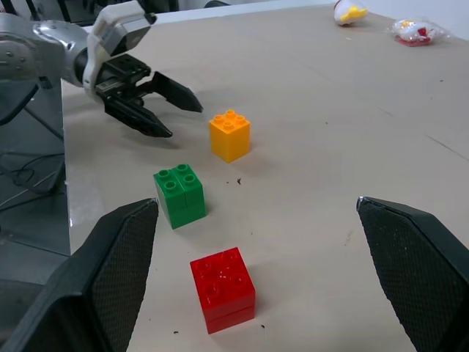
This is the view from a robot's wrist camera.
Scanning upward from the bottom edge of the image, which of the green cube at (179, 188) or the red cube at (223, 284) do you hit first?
The red cube.
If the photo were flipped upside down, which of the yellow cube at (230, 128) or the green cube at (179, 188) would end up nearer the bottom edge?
The yellow cube.
